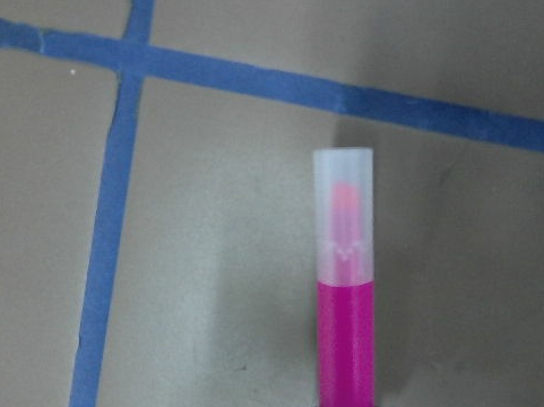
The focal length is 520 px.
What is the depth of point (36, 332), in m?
0.191
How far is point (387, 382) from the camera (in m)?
0.188
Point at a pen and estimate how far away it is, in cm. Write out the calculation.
Pixel: (343, 170)
Opposite edges: (318, 336), (374, 335)
Size in the image = sqrt((374 - 318)**2 + (336 - 335)**2) = 56 px
Actual size ~ 1.6 cm
Depth = focal length * actual size / size in the image = 520 * 1.6 / 56 = 14.9 cm
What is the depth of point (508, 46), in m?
0.170
